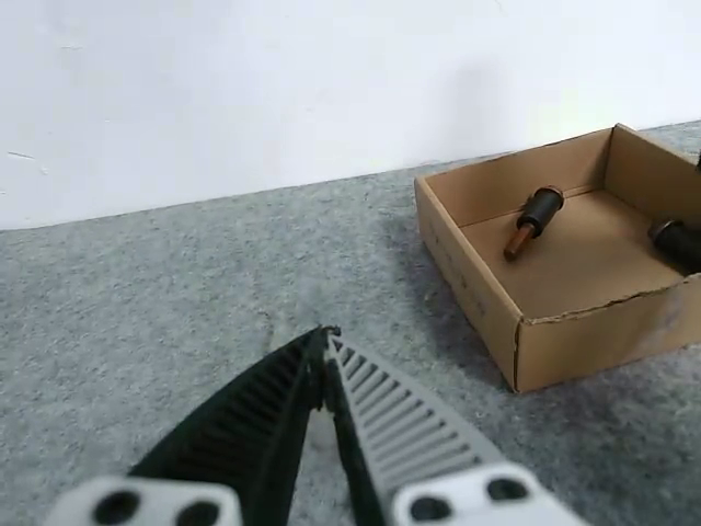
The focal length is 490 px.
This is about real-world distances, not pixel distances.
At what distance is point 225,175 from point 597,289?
1.094 feet

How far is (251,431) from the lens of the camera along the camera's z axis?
0.092 metres

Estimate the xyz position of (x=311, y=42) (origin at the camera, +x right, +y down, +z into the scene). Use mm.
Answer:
(-32, -177, 397)

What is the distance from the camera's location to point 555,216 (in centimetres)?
34.8

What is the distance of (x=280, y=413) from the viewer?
0.098 meters

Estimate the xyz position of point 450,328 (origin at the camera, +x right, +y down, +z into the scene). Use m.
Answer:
(0.057, 0.038, 0.284)

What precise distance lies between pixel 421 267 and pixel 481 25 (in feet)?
0.667

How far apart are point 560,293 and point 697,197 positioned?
9.6 centimetres

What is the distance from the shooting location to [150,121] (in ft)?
1.438

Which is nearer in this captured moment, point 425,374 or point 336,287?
point 425,374

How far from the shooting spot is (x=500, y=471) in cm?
8.0

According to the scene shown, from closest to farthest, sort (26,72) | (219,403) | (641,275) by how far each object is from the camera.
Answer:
(219,403) < (641,275) < (26,72)

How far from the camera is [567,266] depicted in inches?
12.01

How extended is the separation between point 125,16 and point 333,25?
0.164 metres

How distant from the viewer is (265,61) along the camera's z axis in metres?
0.407

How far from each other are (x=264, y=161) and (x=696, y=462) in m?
0.382

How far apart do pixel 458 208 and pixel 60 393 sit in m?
0.281

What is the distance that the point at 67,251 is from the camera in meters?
0.442

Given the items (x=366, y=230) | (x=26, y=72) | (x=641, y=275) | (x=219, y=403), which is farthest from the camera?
(x=26, y=72)

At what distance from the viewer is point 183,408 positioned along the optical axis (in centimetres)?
27.1

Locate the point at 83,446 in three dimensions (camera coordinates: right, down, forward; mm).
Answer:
(-142, 98, 263)

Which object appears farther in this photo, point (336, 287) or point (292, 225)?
point (292, 225)
